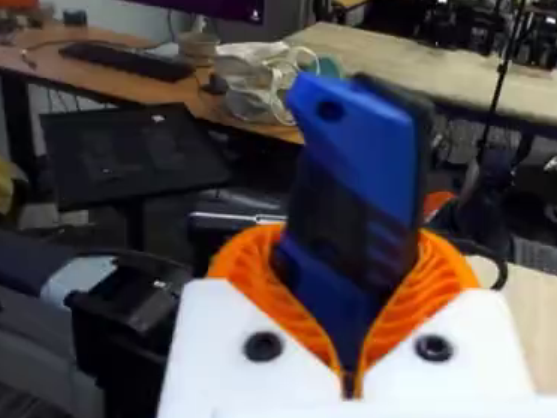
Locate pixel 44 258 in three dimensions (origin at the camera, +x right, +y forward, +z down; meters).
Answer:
(-0.158, 0.393, 0.034)

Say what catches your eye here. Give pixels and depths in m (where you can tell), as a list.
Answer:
- keyboard (126,62): 1.722 m
- long wooden bench (512,80)

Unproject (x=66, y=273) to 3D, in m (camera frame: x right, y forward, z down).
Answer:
(-0.139, 0.381, 0.043)

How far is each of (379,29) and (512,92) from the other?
67.56 inches

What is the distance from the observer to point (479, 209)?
1.162m

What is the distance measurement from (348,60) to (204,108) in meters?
0.941

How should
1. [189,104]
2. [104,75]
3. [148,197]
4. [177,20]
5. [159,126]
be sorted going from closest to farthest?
[148,197]
[159,126]
[189,104]
[104,75]
[177,20]

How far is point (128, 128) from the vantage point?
41.79 inches

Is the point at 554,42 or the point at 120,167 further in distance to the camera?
the point at 554,42

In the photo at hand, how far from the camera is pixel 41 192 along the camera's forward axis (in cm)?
216.0

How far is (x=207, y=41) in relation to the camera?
5.893 feet

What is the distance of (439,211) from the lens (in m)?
1.026

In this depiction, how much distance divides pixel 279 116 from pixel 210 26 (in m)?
0.605

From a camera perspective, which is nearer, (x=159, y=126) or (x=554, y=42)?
(x=159, y=126)

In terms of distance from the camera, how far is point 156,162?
3.105 ft

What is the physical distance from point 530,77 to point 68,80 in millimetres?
2064

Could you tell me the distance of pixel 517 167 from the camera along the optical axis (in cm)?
281.0

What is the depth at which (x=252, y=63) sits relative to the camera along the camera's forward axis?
1404mm
